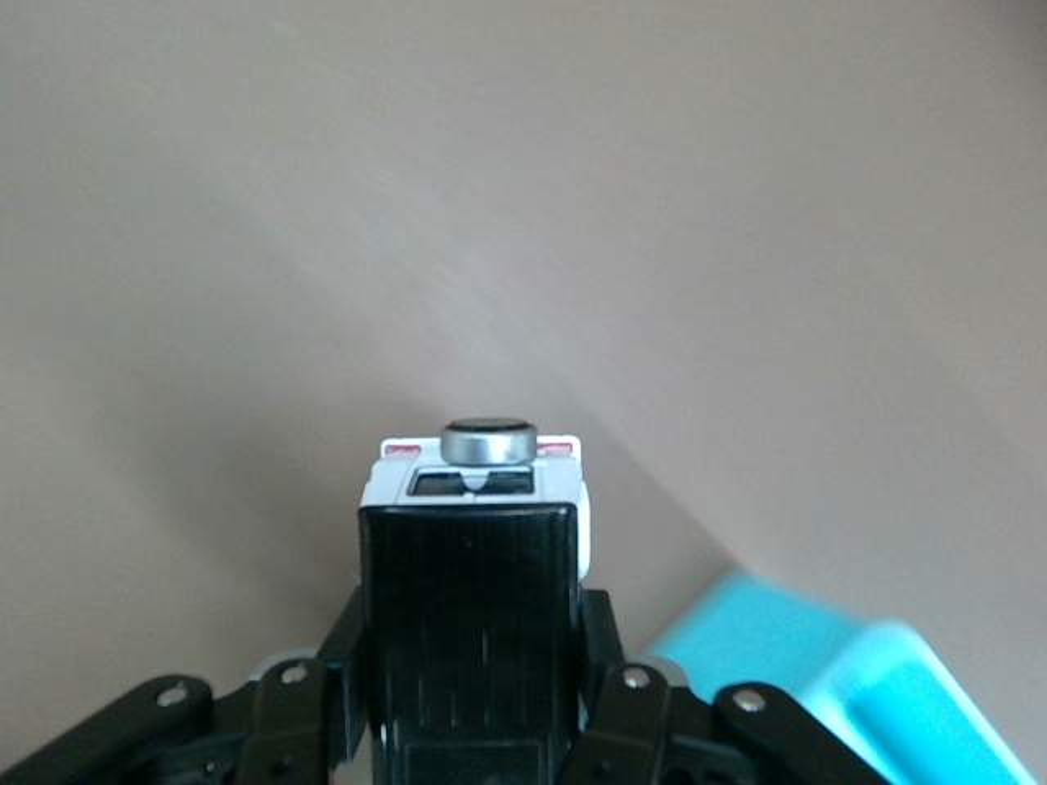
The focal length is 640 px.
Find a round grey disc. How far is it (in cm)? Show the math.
Location: (489, 440)
Edges: (440, 443), (535, 443)
Span in the image = 535 - 440 = 95 px
Real span ≈ 2.0 cm
Distance from the camera = focal length × real span / span in the image = 640 × 2.0 / 95 = 13.5 cm
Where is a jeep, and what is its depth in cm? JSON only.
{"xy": [393, 479], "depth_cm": 12.9}
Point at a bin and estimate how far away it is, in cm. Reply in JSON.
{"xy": [851, 687], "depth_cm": 20.0}
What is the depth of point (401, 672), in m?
0.121
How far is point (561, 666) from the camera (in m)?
0.123
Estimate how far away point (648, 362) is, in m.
0.288
